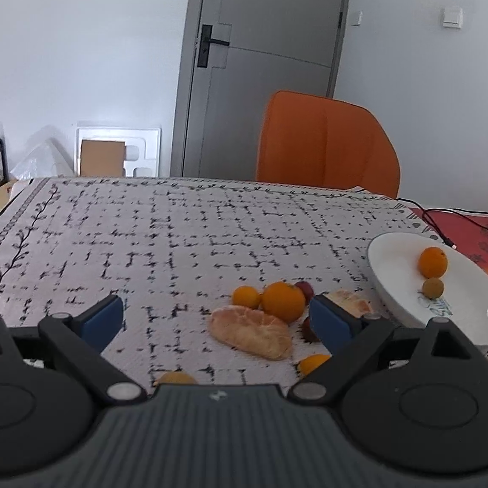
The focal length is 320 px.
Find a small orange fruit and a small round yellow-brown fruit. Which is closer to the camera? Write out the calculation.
Small orange fruit: pixel (432, 265), depth: about 33.0 cm
Small round yellow-brown fruit: pixel (245, 295), depth: about 26.7 cm
Comparison: 26.7 < 33.0
Closer: small round yellow-brown fruit
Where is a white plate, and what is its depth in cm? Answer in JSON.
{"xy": [470, 292], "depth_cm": 30.6}
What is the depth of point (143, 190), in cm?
46.5
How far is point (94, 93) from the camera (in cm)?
148.7
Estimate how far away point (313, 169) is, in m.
0.820
